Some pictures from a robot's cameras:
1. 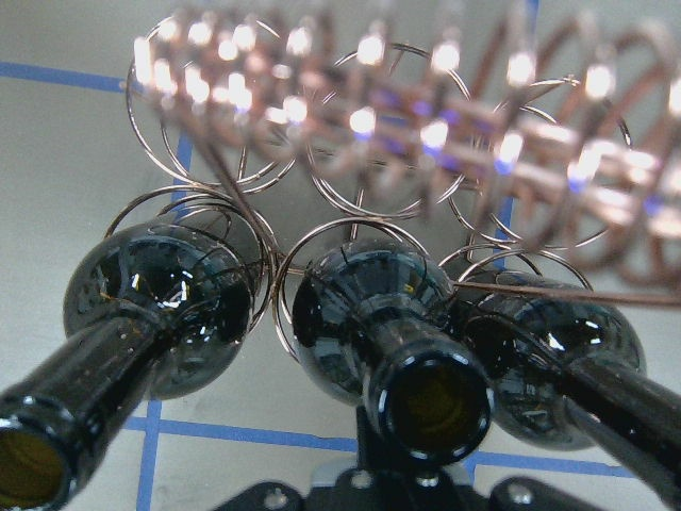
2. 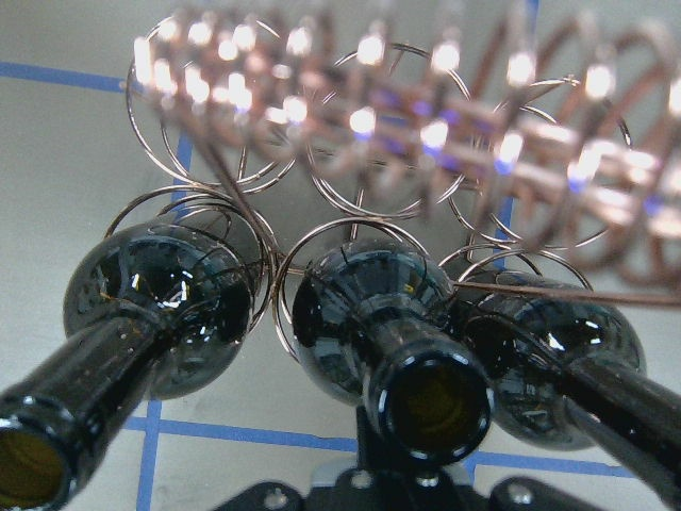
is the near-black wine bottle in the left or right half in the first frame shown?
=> right
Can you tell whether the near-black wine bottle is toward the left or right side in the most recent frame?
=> right
